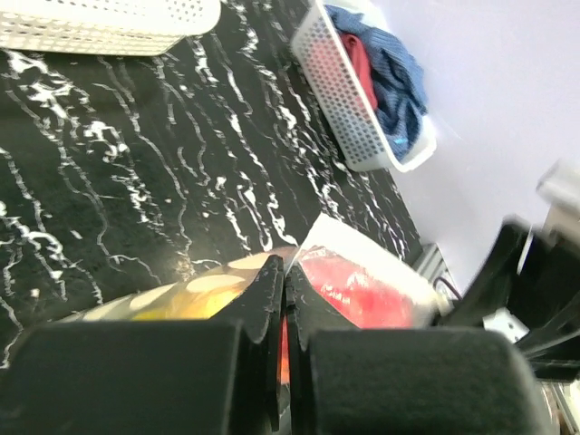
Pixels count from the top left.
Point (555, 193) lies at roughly 25.6 centimeters from the camera.
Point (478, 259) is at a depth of 83.5 centimeters.
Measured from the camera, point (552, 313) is 28.3 centimeters away.
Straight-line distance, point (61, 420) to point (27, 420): 0.3 centimeters.
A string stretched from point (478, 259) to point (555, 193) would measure 64.0 centimeters.
